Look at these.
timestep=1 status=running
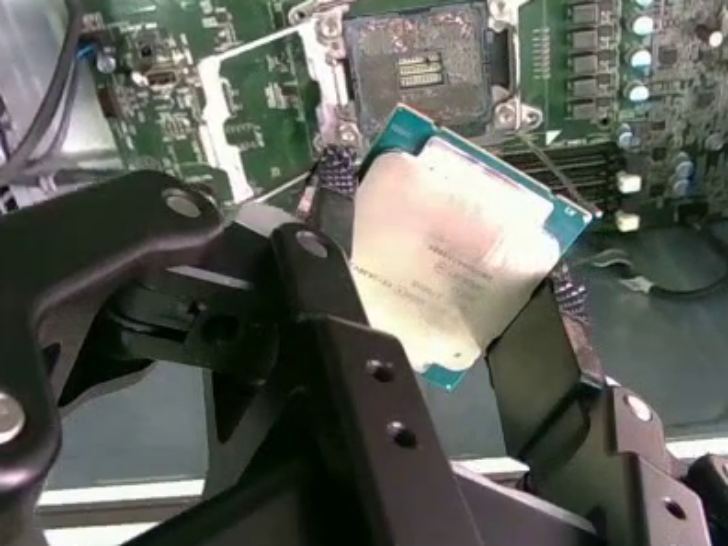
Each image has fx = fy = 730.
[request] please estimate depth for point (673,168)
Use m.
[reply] 0.334 m
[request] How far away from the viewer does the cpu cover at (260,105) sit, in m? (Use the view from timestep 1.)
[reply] 0.329 m
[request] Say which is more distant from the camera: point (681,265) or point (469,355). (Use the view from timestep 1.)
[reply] point (681,265)
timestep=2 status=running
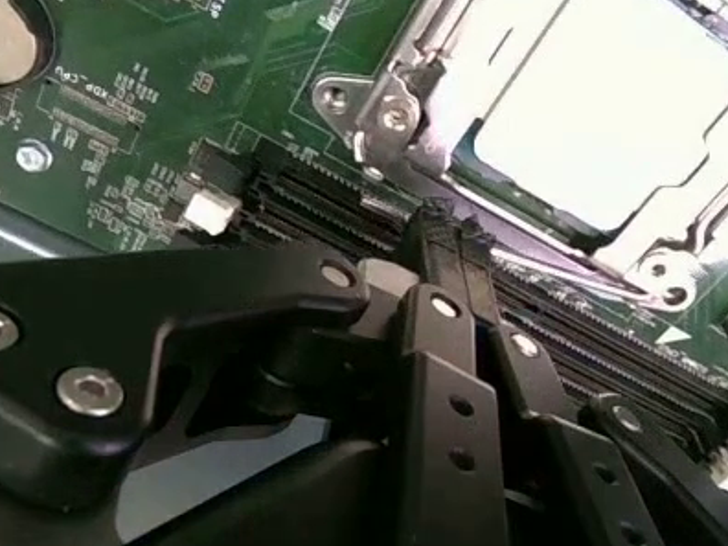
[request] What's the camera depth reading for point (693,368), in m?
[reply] 0.187 m
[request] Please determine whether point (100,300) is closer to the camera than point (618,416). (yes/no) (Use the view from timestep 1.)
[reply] yes
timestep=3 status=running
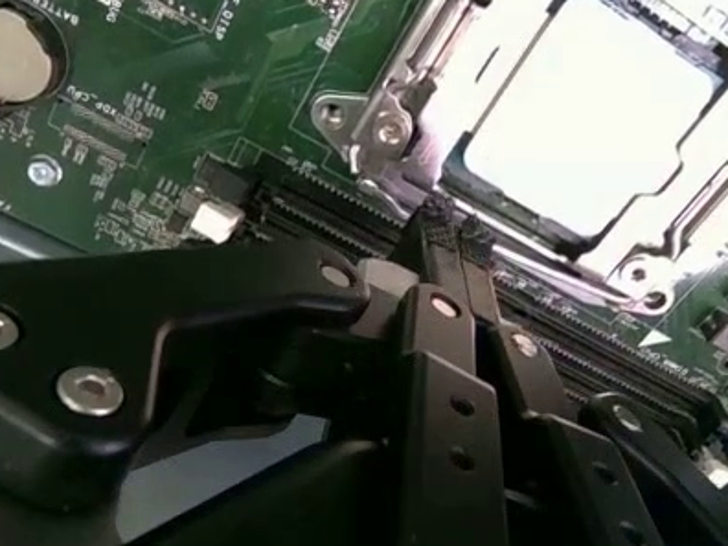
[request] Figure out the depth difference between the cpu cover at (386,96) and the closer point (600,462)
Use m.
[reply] 0.065 m
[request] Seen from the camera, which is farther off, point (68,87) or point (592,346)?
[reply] point (592,346)
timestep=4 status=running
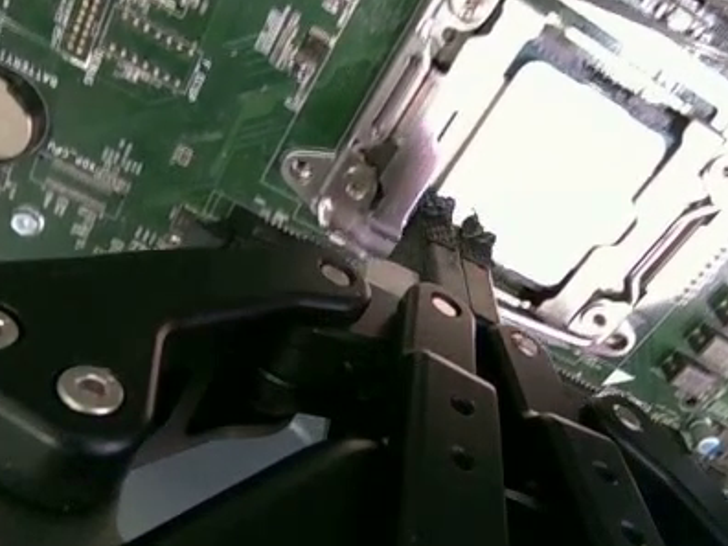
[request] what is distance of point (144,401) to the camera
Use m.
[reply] 0.074 m
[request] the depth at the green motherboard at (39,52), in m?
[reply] 0.161 m
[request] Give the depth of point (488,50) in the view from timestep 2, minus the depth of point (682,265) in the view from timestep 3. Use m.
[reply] -0.038 m
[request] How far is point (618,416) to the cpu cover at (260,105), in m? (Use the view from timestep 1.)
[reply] 0.253 m
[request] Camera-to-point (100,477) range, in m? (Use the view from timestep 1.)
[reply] 0.255 m
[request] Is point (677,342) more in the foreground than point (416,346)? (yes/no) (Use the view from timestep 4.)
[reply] no
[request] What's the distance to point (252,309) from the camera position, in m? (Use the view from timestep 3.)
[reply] 0.097 m
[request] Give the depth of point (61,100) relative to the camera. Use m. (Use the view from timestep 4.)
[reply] 0.167 m
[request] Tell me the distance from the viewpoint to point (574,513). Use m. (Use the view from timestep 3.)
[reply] 0.083 m
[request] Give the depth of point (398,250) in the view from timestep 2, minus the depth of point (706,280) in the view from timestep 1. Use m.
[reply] -0.156 m
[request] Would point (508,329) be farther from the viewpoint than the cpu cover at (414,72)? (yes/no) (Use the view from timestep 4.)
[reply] no
